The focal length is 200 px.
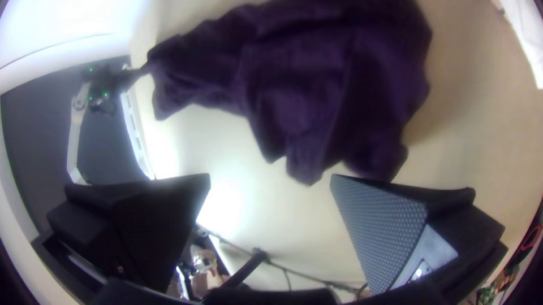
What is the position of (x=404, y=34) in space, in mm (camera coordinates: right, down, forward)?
(134, -96, 145)

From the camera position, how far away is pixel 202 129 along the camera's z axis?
0.404 meters

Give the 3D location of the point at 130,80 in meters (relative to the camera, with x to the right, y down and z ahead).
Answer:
(-0.389, -0.136, 0.421)

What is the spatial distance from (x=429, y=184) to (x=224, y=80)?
314 millimetres

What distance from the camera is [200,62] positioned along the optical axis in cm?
29.7

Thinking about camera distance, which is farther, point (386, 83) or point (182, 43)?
point (182, 43)

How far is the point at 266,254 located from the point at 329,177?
0.307m

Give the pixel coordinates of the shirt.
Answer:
[340,74]

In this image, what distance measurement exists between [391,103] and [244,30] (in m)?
0.210

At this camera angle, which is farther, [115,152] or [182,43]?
[115,152]

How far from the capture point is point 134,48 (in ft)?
1.901

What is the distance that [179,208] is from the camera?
7.2 centimetres

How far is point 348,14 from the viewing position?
171 mm

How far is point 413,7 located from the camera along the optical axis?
5.23 inches

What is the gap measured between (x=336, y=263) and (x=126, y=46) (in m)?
1.774

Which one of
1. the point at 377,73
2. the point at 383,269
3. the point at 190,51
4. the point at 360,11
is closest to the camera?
the point at 383,269

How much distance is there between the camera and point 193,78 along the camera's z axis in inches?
11.94

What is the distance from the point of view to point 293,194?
0.996 ft
